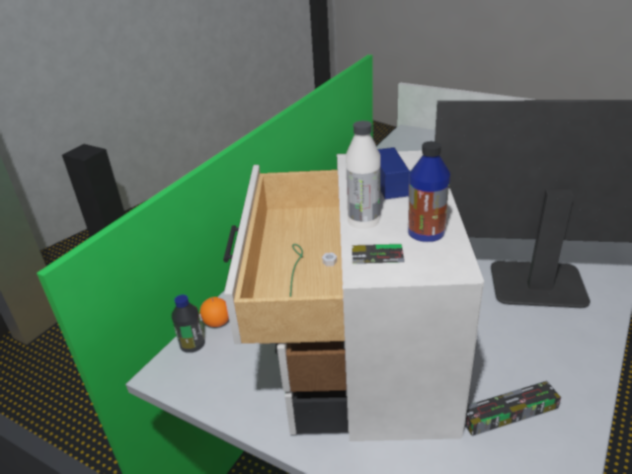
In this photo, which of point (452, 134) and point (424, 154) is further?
point (452, 134)

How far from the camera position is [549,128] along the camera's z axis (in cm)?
119.1

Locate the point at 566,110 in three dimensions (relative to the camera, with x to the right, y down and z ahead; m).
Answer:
(0.517, -0.262, 1.164)

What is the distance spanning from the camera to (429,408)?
1023 mm

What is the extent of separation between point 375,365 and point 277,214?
464 mm

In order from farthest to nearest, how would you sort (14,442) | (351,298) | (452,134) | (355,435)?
(452,134), (355,435), (351,298), (14,442)

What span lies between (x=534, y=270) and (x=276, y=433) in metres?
0.729

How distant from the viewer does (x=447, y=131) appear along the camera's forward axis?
1.227m

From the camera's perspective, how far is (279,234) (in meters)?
1.220

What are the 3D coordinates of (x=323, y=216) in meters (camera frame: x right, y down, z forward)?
(0.017, -0.046, 1.270)

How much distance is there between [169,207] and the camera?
4.641ft

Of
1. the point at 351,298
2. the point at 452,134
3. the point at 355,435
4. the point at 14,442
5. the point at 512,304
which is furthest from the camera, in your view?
the point at 512,304

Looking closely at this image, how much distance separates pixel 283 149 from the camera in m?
1.821

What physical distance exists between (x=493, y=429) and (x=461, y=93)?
138.3 cm

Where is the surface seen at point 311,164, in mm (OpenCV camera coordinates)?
(-16, -259, 2007)

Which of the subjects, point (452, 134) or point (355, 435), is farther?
point (452, 134)

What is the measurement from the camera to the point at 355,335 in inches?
36.33

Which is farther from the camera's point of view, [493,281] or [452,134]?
[493,281]

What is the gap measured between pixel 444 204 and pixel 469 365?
27.9 centimetres

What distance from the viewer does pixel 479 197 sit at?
51.41 inches

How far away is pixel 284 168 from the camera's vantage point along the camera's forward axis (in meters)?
1.854

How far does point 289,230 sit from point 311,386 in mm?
360

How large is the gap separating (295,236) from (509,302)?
55.8 cm
